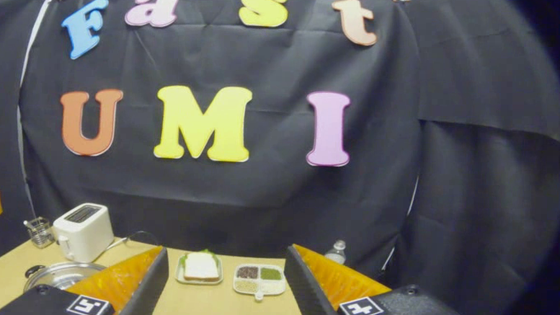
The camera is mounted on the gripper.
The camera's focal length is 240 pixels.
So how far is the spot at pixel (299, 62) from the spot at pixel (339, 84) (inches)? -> Measured point to point, the spot at pixel (299, 62) and the spot at pixel (339, 84) are 7.2 in apart.
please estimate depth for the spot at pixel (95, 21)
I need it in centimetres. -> The estimated depth of the spot at pixel (95, 21) from the camera is 58.0 cm.
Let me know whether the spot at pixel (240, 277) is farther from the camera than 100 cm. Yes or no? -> No
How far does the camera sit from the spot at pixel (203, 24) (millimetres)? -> The spot at pixel (203, 24) sits 766 mm from the camera.
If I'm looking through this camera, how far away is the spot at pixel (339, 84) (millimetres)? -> The camera sees the spot at pixel (339, 84) at a depth of 851 mm.
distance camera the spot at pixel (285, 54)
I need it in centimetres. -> Measured from the camera, the spot at pixel (285, 54) is 81.9 cm away.
